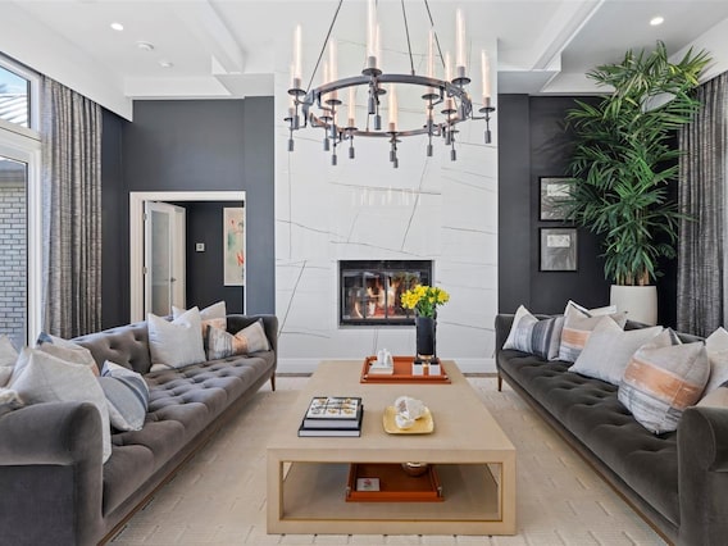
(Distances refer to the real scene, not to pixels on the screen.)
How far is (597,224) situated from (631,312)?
3.13 feet

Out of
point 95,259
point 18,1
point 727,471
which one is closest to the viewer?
point 727,471

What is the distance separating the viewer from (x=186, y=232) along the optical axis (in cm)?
747

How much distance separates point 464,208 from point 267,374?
8.36 ft

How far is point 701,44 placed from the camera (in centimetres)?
428

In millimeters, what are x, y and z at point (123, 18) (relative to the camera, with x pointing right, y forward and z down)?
(-2083, 4180, -2207)

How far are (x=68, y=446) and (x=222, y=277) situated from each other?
242 inches

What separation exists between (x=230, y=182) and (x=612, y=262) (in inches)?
169

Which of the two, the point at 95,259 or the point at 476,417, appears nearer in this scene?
the point at 476,417

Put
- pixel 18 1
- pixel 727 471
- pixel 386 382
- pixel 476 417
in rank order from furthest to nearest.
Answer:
pixel 18 1 > pixel 386 382 > pixel 476 417 > pixel 727 471

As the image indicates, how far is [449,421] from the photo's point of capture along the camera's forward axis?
2.17m

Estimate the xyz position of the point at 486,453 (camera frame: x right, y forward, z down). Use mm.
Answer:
(478, 1834, 703)

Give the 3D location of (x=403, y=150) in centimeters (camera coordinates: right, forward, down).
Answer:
(40, 482, -125)

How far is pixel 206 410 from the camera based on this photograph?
2.49 meters

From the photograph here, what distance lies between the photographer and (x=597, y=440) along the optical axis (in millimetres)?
2009

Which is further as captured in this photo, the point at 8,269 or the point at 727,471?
the point at 8,269

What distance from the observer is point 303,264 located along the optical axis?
193 inches

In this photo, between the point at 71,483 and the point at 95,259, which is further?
the point at 95,259

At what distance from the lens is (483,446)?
186 cm

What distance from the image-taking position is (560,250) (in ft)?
17.4

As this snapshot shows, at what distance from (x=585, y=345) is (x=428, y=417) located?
154 centimetres

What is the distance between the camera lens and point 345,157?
16.1 feet

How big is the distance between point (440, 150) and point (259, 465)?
11.3ft
